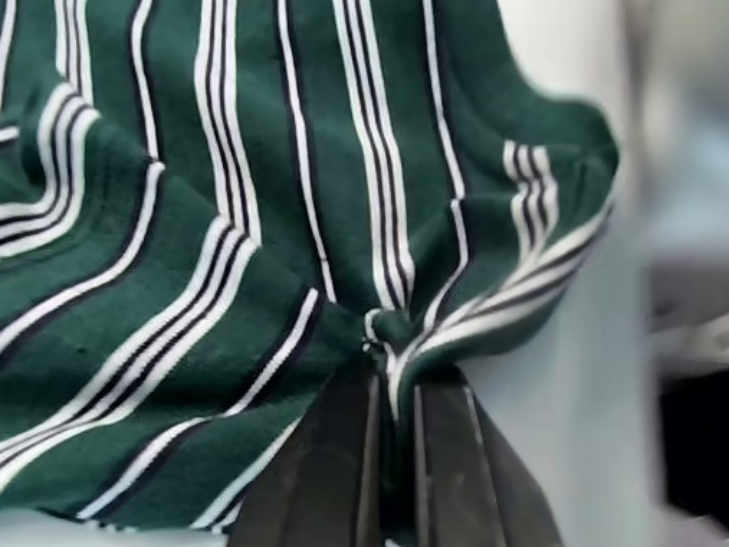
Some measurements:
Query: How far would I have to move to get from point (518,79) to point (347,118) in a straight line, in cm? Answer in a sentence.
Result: Between point (518,79) and point (347,118), the distance is 5 cm.
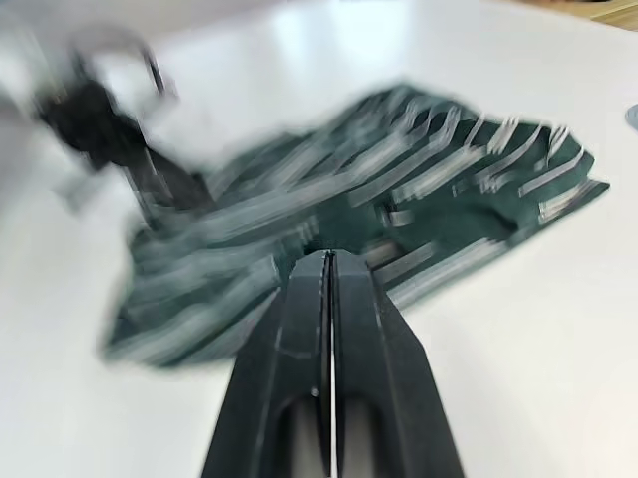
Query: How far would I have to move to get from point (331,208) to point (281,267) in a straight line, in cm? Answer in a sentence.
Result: Between point (331,208) and point (281,267), the distance is 6 cm.
